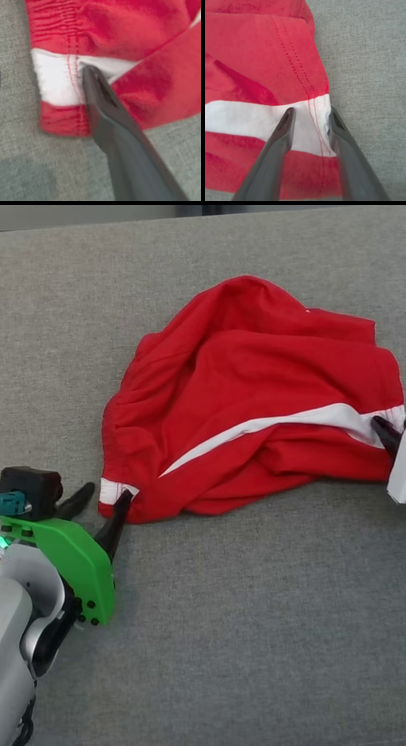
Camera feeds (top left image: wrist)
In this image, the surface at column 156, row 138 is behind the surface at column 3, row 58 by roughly 21 millimetres.
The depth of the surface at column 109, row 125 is 81 millimetres.
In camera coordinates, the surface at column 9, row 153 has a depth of 90 millimetres.
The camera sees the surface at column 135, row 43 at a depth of 90 millimetres.
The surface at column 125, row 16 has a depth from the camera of 89 millimetres.
